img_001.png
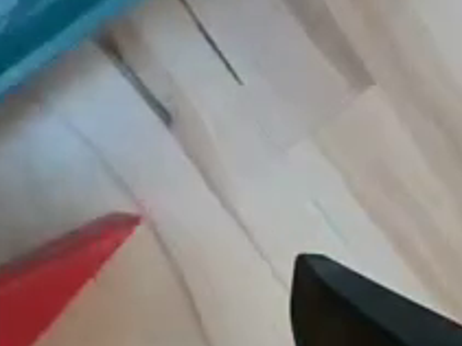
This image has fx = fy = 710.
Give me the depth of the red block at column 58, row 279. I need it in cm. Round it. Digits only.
13

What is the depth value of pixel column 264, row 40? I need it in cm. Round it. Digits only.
19

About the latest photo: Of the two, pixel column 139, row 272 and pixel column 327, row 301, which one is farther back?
pixel column 139, row 272

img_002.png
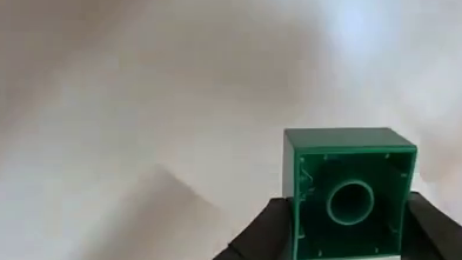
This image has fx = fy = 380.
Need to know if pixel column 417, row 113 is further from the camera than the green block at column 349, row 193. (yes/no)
Yes.

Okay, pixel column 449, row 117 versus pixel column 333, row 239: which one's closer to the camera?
pixel column 333, row 239

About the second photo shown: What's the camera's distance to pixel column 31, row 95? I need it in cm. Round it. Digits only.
16

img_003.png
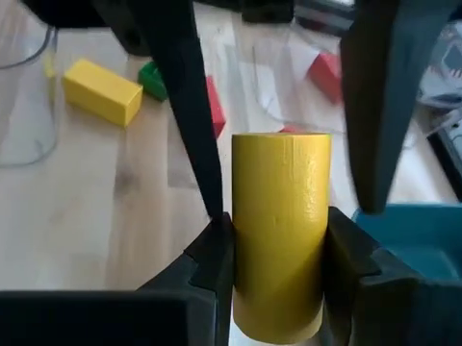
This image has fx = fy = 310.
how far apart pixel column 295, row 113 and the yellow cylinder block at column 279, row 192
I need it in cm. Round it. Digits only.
31

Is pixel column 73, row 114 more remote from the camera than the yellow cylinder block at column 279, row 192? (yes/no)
Yes.

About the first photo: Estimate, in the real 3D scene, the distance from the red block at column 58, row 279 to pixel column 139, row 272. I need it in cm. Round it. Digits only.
4

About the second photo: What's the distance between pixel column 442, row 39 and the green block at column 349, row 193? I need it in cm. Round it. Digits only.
11

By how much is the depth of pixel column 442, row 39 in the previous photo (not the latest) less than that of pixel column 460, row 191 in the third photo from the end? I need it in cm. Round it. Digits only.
4

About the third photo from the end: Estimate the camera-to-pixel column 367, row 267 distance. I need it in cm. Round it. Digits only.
19

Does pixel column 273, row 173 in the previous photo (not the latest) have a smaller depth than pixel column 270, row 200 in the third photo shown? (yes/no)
No.

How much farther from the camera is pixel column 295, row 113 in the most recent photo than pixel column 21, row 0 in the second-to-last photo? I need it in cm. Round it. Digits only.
23

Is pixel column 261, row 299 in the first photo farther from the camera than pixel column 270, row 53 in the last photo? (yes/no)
No.

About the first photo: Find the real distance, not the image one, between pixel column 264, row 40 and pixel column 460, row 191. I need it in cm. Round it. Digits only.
7

